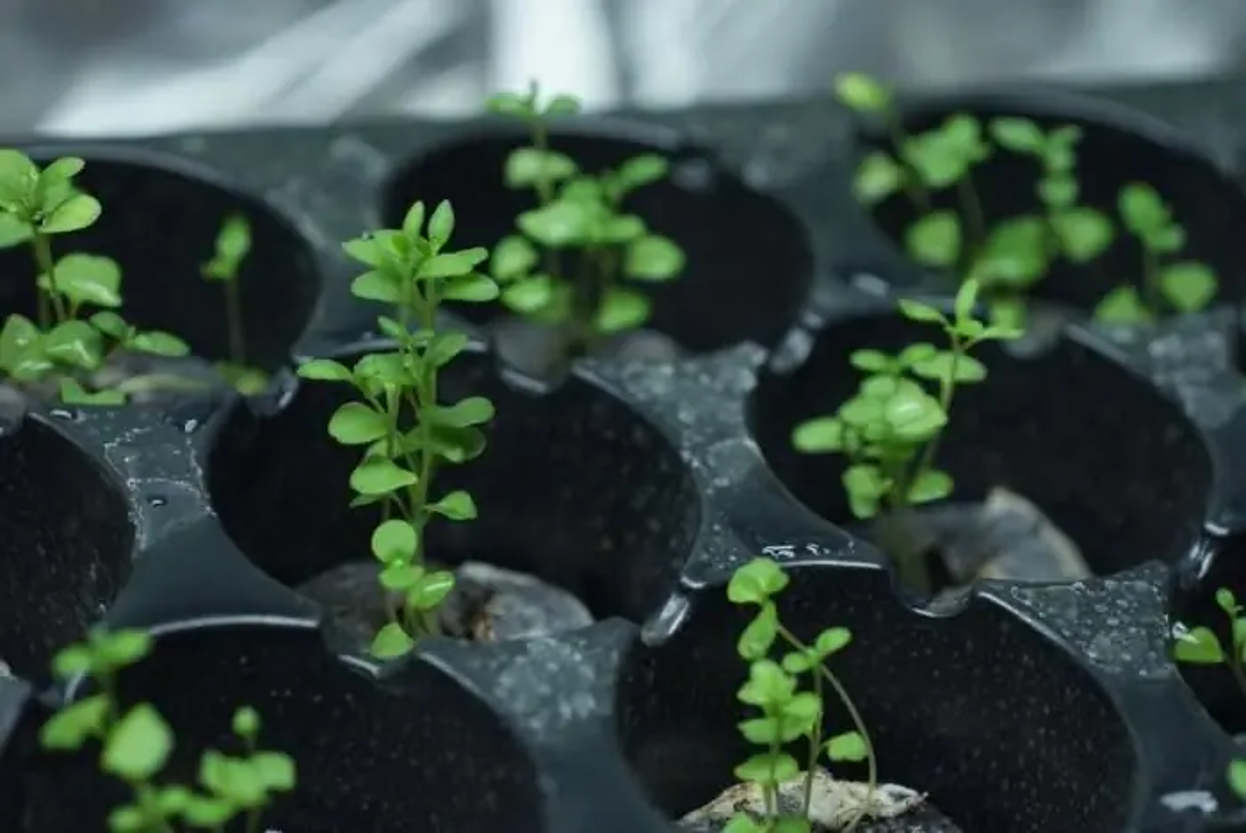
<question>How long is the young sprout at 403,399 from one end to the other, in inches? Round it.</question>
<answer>2 inches</answer>
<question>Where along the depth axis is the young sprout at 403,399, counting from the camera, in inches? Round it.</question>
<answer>14 inches</answer>
